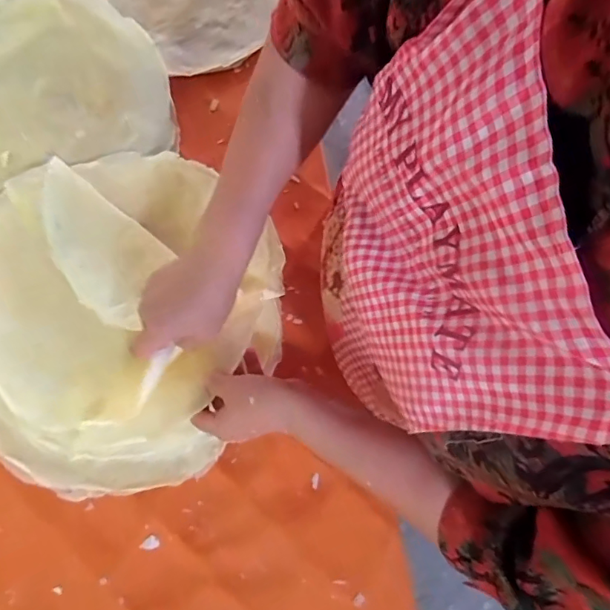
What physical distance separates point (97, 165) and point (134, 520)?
17.08 inches

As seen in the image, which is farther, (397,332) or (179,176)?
(179,176)

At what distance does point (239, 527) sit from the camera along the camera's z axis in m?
0.499

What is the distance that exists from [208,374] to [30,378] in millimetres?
204

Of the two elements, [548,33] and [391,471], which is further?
[391,471]

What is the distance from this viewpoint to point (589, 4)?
0.178 metres

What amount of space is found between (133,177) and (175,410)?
0.993 ft

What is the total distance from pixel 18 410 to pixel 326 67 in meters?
0.467

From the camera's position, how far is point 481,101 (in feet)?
0.725

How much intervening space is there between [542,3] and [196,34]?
24.12 inches

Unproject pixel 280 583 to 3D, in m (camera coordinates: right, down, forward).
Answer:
(-0.027, 0.299, 0.480)

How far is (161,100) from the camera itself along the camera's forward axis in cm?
65.4

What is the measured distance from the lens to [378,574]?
1.621 ft

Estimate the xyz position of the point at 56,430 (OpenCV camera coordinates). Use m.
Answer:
(-0.275, 0.140, 0.507)

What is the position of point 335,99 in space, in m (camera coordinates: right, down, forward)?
(0.025, -0.169, 0.411)

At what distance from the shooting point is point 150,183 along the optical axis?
598 mm

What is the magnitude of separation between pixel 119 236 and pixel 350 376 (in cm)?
32.6

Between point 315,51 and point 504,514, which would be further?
point 315,51

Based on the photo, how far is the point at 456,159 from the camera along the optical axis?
0.783 ft

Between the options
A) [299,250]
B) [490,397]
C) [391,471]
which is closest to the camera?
[490,397]

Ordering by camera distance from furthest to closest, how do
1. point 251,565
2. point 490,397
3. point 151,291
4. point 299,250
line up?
point 299,250, point 251,565, point 151,291, point 490,397

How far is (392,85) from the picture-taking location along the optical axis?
0.938 feet

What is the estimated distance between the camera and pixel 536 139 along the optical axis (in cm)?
20.1
